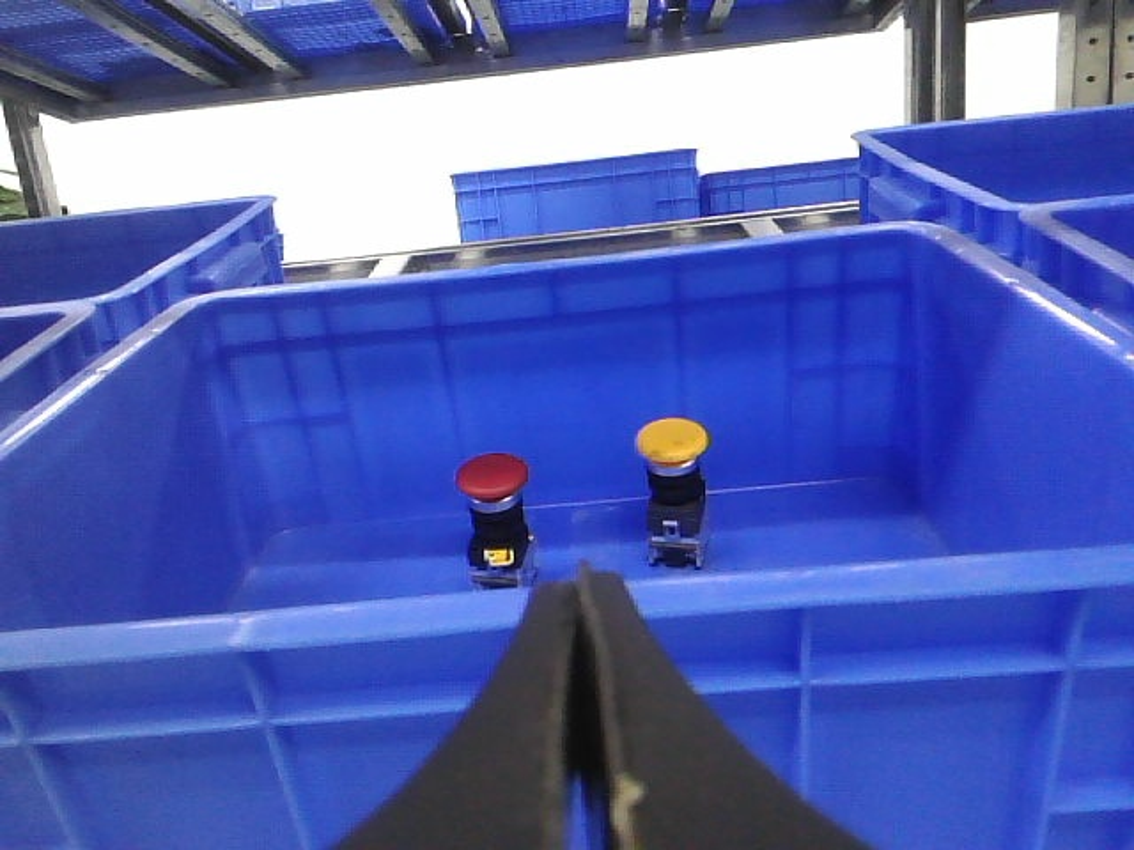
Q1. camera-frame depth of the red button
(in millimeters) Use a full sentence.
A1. The image puts the red button at a depth of 458 mm.

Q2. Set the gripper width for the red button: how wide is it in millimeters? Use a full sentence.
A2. The breadth of the red button is about 39 mm.

